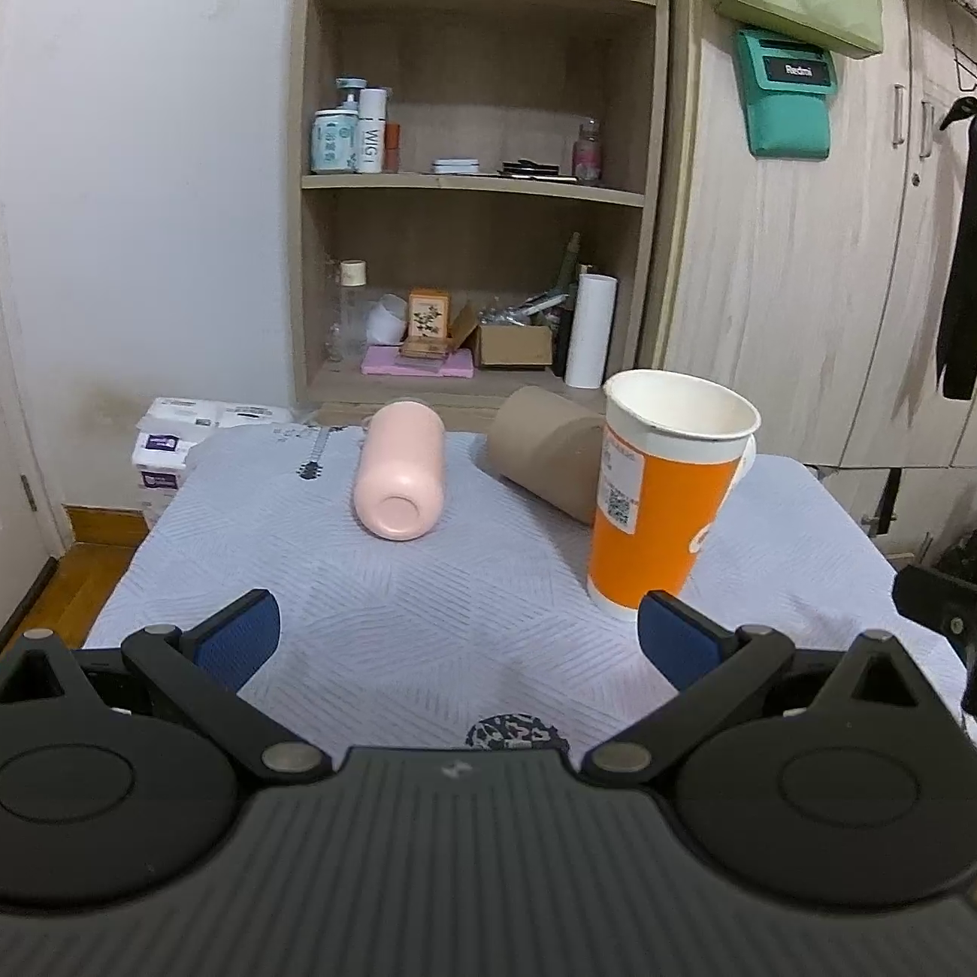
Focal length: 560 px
Does nudging the brown cup located at [548, 455] toward the right edge of the picture mean closing in on the pink cup located at [401, 470] sideways? no
Pushing the pink cup located at [401, 470] in a straight line until it touches the brown cup located at [548, 455]: which way does the pink cup located at [401, 470] travel in the camera's view, right or left? right
